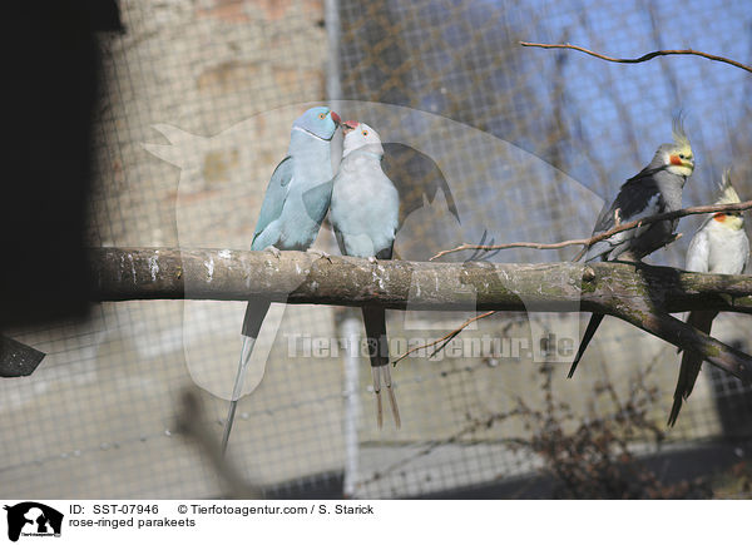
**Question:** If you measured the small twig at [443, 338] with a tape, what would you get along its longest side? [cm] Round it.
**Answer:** ~12cm

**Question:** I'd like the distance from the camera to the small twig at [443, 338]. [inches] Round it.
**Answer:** ~40in

